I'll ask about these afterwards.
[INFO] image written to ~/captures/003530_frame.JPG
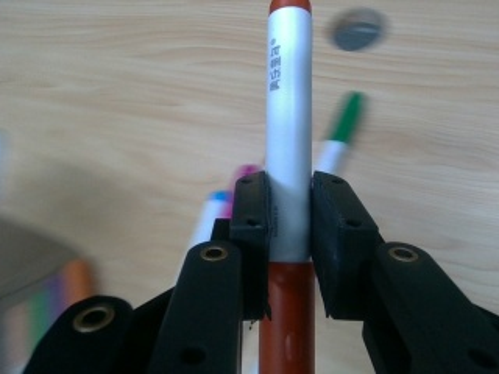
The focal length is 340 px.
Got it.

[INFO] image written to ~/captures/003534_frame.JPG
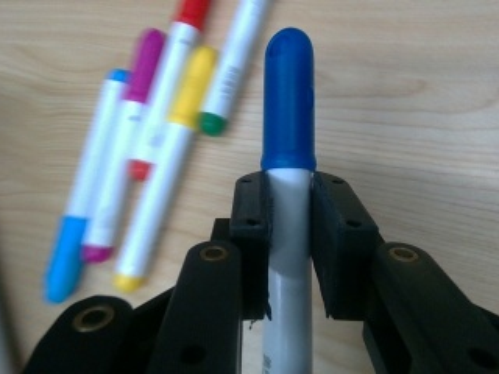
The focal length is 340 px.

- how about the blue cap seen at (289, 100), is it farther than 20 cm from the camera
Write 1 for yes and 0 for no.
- 0
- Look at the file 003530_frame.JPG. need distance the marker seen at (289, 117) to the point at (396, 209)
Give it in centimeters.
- 16.1 cm.
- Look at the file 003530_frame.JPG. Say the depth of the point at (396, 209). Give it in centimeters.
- 23.1 cm.
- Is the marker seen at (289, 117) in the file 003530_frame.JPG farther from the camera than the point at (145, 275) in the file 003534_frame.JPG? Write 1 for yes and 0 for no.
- 0
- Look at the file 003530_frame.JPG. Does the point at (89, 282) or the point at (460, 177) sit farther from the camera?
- The point at (89, 282).
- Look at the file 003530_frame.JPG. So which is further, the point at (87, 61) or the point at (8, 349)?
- The point at (87, 61).
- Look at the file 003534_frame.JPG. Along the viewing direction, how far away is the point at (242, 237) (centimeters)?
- 7.7 cm.
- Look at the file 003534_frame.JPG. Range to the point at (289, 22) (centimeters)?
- 18.8 cm.
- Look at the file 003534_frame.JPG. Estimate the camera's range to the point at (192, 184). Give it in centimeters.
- 18.5 cm.
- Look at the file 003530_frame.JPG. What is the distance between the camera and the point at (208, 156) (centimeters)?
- 29.5 cm.
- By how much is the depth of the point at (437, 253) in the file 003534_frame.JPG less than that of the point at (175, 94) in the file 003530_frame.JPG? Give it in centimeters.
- 18.9 cm.
